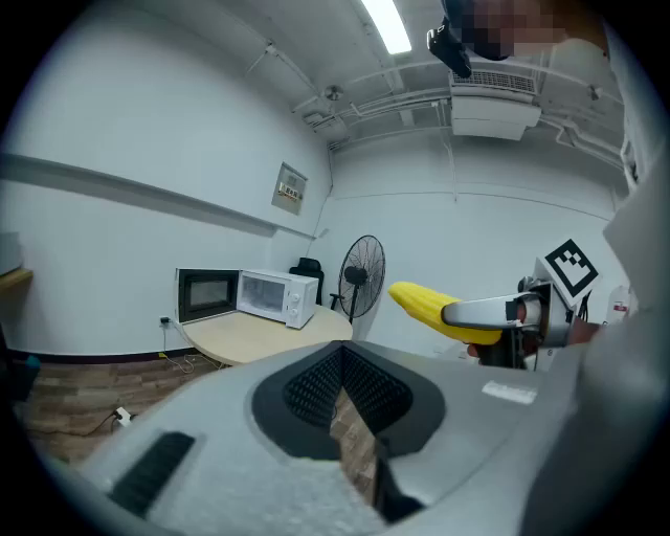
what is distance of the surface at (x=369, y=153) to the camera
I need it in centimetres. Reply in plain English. The z-distance from the camera to the surface at (x=369, y=153) is 207 centimeters.
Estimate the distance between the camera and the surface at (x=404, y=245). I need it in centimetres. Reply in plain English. The distance between the lens and the surface at (x=404, y=245) is 174 centimeters.
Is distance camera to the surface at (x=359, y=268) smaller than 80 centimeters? no
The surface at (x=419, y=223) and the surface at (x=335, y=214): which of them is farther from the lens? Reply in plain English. Between the surface at (x=335, y=214) and the surface at (x=419, y=223), the one that lies farther from the camera is the surface at (x=335, y=214).
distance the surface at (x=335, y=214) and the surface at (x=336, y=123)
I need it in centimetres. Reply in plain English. The distance separating the surface at (x=335, y=214) and the surface at (x=336, y=123) is roughly 134 centimeters.
